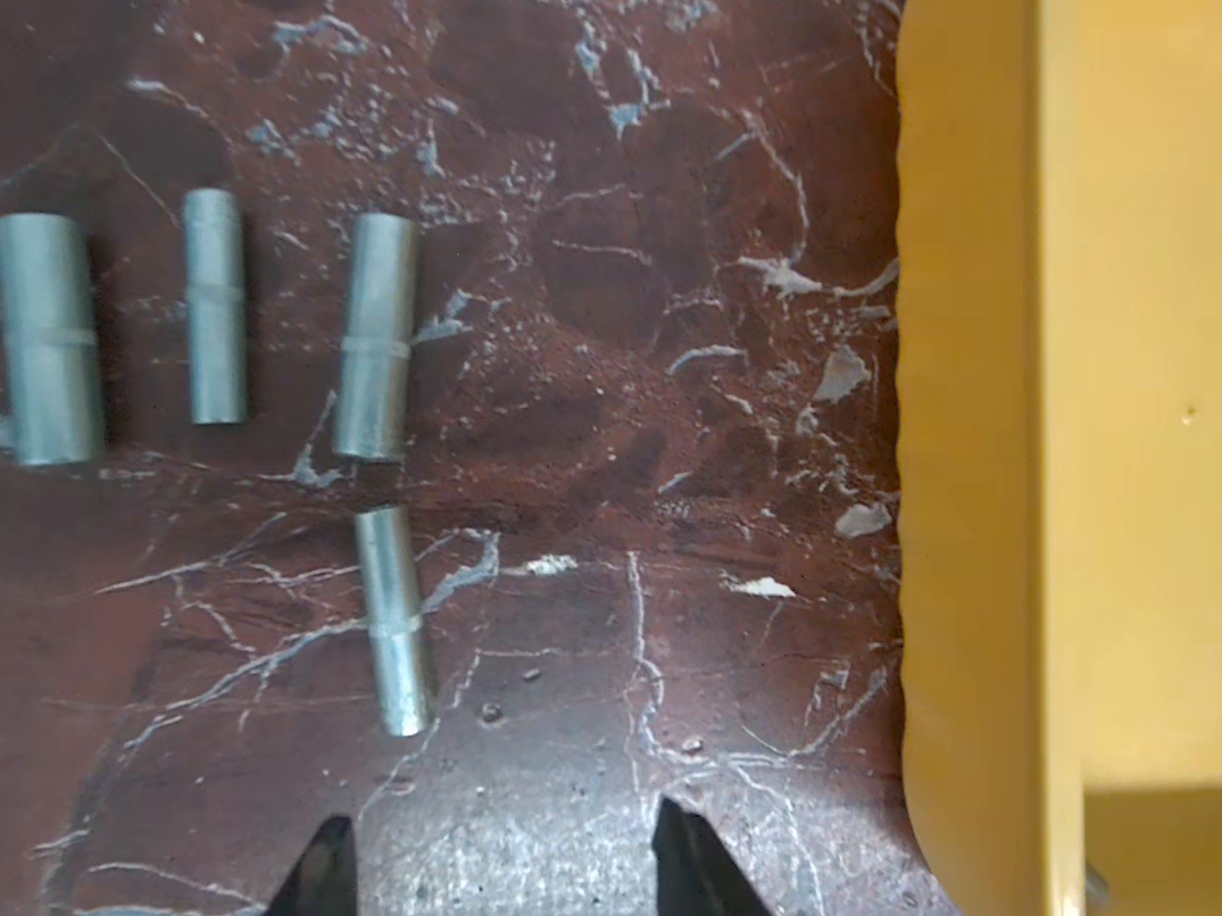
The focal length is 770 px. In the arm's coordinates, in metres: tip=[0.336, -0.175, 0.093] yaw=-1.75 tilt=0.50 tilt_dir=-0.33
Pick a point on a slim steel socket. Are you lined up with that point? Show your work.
Slim steel socket: pixel (47, 306)
Spot straight below the gripper: (482, 660)
Error right in the image ≈ -0.088 m
Error up in the image ≈ 0.072 m
Image right, in the arm's axes = (cos(yaw), sin(yaw)) = (cos(-1.75), sin(-1.75)) = (-0.178, -0.984)
Image up, in the arm's axes = (-sin(yaw), cos(yaw)) = (0.984, -0.178)
Move = error right * image right + error up * image up = -0.088 * (-0.178, -0.984) + 0.072 * (0.984, -0.178) = (0.087, 0.074) m
Target = tip + move = (0.336, -0.175) + (0.087, 0.074) = (0.423, -0.101) m
Distance to move = sqrt(0.087^2 + 0.074^2) = 0.114 m
Lined up (within 0.02 m)? 0.114 >= 0.02, so no
